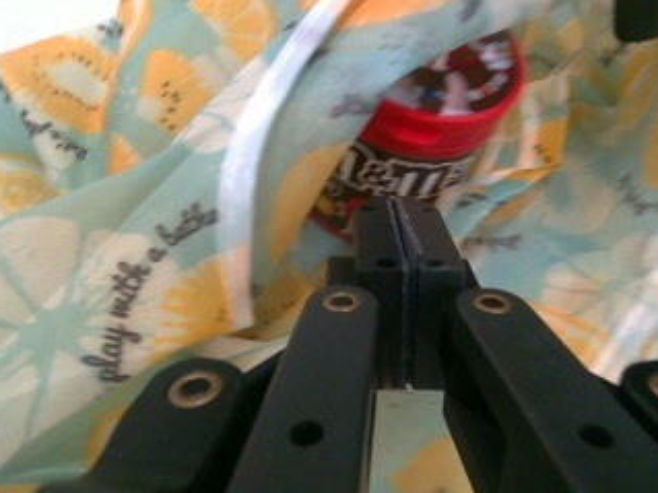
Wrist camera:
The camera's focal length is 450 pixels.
- What distance separates pixel <545, 355> from the tub located at <440, 122>? Reply in plain English.
- 72 millimetres or so.
- What distance separates pixel <93, 153> from pixel <642, 442>? Reply in plain English.
- 155 millimetres or so.
- What distance separates pixel <306, 130> from pixel <339, 133>? Reply in plain English.
- 8 millimetres or so.
- What distance separates pixel <357, 176> from pixel <607, 415>? Reply in plain English.
- 101 millimetres or so.
- What is the distance between the camera and the tub located at <440, 122>? Reply in plain English.
- The tub located at <440, 122> sits about 115 millimetres away.
- What's the camera's distance to pixel <642, 442>? Reply in plain English.
- Its depth is about 46 millimetres.
